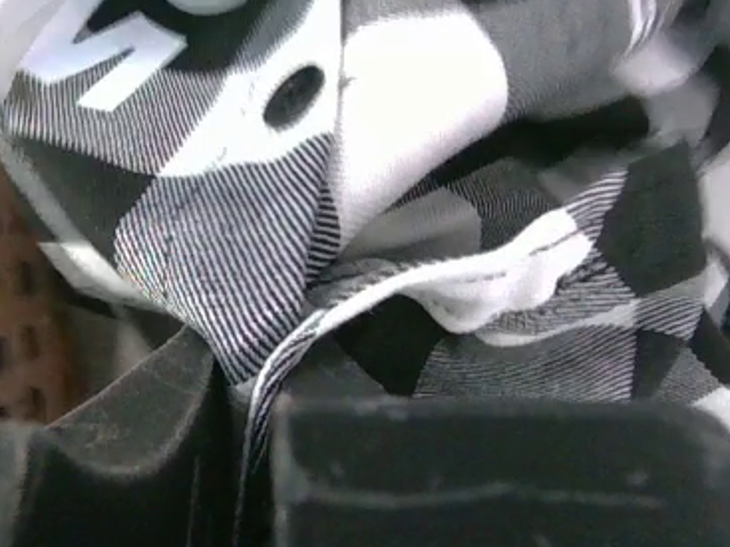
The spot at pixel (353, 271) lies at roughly 117 mm from the camera.
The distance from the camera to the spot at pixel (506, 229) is 129 mm.
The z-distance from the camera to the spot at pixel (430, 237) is 128 mm.
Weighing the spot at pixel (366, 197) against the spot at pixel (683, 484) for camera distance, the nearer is the spot at pixel (683, 484).
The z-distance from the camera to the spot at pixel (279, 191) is 113 mm.
